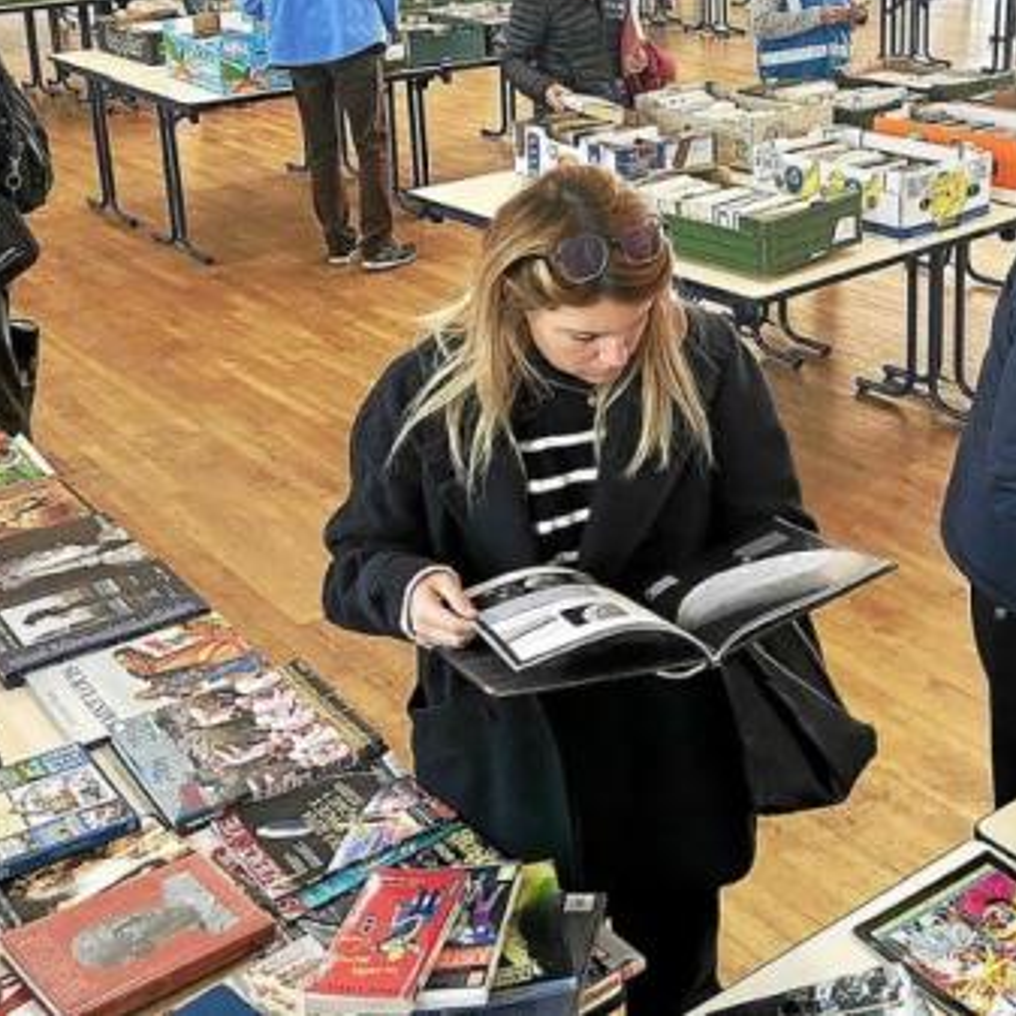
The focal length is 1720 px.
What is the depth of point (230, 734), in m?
2.031
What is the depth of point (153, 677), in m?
2.199
